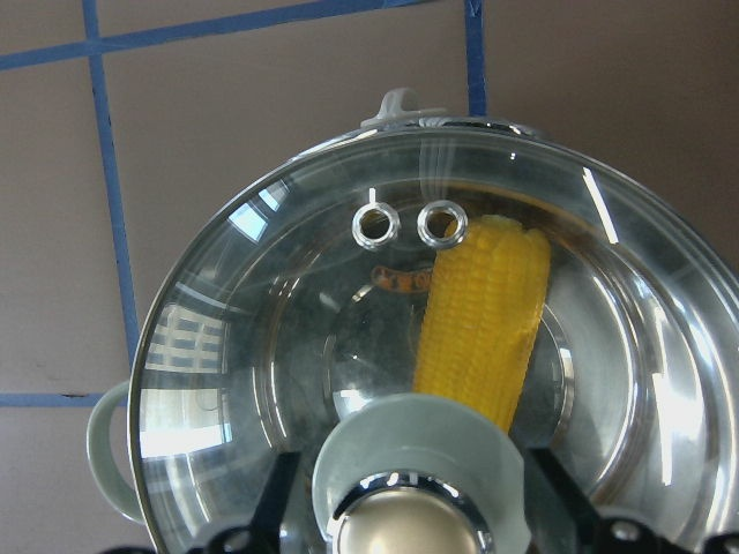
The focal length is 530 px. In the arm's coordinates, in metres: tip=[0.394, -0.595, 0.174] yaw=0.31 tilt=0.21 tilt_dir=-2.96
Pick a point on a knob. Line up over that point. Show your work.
Knob: pixel (405, 532)
Going straight down, the gripper lands at: (412, 473)
Offset right in the picture ≈ 0.001 m
Offset up in the picture ≈ -0.008 m
Picture right, in the arm's axes = (cos(yaw), sin(yaw)) = (cos(0.31), sin(0.31)) = (0.952, 0.305)
Picture up, in the arm's axes = (-sin(yaw), cos(yaw)) = (-0.305, 0.952)
Move = offset right × picture right + offset up × picture up = 0.001 × (0.952, 0.305) + (-0.008) × (-0.305, 0.952) = (0.003, -0.007) m
Goal = tip + move = (0.394, -0.595) + (0.003, -0.007) = (0.397, -0.602) m
Distance to move = √(0.003² + (-0.007)²) = 0.008 m
Already lined up (within 0.02 m)? 0.008 < 0.02, so yes
